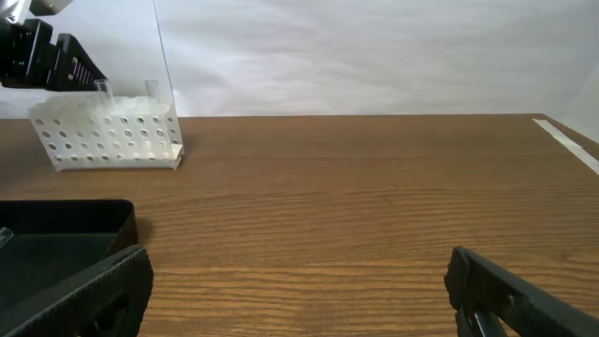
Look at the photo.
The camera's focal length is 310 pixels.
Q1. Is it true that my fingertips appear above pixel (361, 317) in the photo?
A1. Yes.

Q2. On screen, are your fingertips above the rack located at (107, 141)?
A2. No.

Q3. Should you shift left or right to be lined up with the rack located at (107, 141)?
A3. Left.

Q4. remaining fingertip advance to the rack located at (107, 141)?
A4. 11.6 in.

